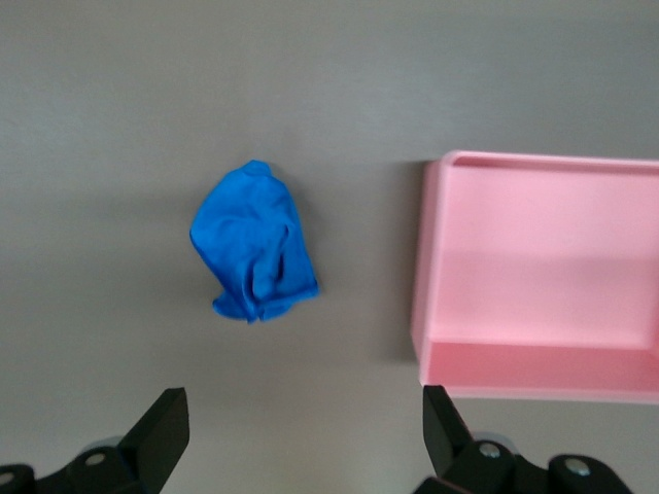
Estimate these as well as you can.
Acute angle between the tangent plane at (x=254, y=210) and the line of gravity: 70°
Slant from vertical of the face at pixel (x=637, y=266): 89°
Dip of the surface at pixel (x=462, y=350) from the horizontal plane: 86°
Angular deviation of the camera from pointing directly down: 13°
